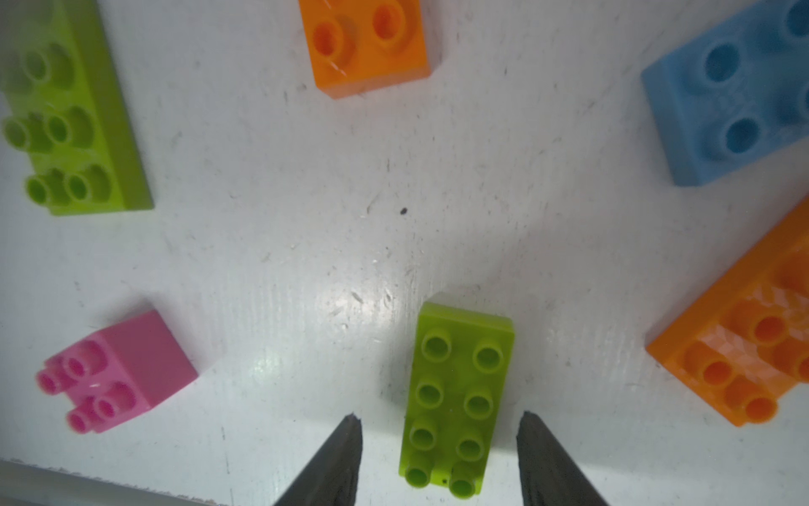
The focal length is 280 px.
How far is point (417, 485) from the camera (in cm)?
9.6
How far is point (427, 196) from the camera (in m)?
0.09
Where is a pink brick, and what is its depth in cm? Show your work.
Pixel: (127, 366)
Edge pixels: (92, 334), (138, 415)
Apparent size = sqrt((138 - 92)**2 + (415 - 334)**2) = 93 px
Actual size ~ 3.1 cm
Distance = focal length * actual size / apparent size = 280 * 3.1 / 93 = 9.3 cm
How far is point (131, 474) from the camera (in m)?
0.13
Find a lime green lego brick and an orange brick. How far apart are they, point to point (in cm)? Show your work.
Lime green lego brick: pixel (464, 341), depth ~ 8.8 cm
Orange brick: pixel (363, 36), depth ~ 7.4 cm
Offset in the image plane ~ 8.4 cm
Depth offset = 8.8 - 7.4 = 1.4 cm
Total distance = sqrt(offset in the image plane**2 + depth offset**2) = sqrt(8.4**2 + 1.4**2) = 8.5 cm
